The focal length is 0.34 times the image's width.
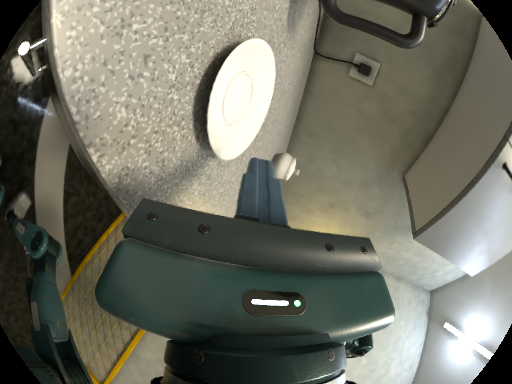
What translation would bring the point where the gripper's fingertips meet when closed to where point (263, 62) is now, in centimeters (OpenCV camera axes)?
(0.6, -13.7, 1.9)

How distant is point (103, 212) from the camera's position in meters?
0.844

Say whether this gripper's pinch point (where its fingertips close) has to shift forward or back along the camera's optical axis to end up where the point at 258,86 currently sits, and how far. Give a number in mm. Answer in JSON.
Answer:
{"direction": "forward", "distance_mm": 52}

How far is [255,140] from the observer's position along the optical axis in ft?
1.059

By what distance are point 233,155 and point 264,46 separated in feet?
0.454

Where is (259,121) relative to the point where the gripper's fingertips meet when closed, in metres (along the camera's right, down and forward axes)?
(0.002, -0.085, 0.094)

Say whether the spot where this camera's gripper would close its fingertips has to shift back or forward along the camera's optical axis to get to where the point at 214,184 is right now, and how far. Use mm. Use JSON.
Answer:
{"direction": "forward", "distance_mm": 95}

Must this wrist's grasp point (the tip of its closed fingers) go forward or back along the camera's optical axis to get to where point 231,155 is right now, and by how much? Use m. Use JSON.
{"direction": "forward", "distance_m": 0.057}

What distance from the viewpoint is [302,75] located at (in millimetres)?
418

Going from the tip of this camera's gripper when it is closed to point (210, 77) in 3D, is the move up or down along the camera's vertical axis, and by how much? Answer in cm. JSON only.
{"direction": "up", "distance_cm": 8.4}

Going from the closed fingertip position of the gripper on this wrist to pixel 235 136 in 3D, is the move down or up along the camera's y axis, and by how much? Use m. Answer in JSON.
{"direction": "up", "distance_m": 0.050}

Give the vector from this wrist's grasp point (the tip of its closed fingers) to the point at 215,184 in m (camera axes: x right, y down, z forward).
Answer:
(-0.062, 0.010, 0.098)

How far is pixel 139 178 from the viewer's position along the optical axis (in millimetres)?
113

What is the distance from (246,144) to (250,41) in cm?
14.0

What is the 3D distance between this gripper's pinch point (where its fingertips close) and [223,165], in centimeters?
10.8

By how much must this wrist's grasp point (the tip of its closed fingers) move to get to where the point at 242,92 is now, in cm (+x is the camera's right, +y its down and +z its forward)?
(-1.9, -9.8, 3.2)

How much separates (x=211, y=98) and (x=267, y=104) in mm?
141

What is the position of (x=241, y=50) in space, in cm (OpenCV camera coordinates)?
(-1.3, -12.5, 11.8)

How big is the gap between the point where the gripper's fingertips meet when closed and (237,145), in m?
0.084

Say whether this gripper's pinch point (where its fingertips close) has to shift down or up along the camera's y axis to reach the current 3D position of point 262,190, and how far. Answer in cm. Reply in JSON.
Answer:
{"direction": "down", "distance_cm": 2.0}
